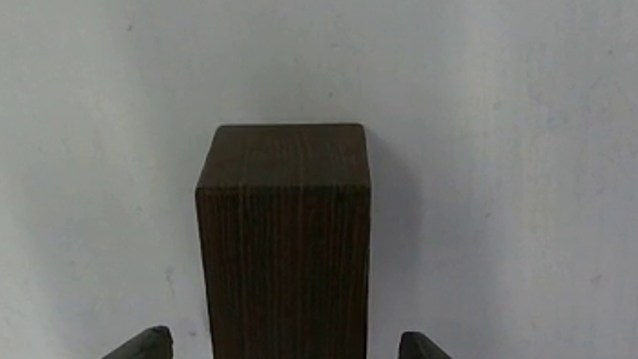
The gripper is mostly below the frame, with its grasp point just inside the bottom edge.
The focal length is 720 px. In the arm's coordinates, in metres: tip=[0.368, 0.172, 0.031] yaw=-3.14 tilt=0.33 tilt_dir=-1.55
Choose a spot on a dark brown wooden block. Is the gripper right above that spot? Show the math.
Dark brown wooden block: at (283, 192)
Where the gripper would land: (282, 345)
Offset right in the picture ≈ 0.002 m
Offset up in the picture ≈ 0.044 m
Picture right, in the arm's axes = (cos(yaw), sin(yaw)) = (cos(-3.14), sin(-3.14)) = (-1.000, -0.002)
Picture up, in the arm's axes = (-sin(yaw), cos(yaw)) = (0.002, -1.000)
Move = offset right × picture right + offset up × picture up = 0.002 × (-1.000, -0.002) + 0.044 × (0.002, -1.000) = (-0.002, -0.044) m
New position = tip + move = (0.368, 0.172) + (-0.002, -0.044) = (0.366, 0.128) m
Distance to move = √((-0.002)² + (-0.044)²) = 0.044 m
Lined up (within 0.02 m)? 0.044 ≥ 0.02, so no
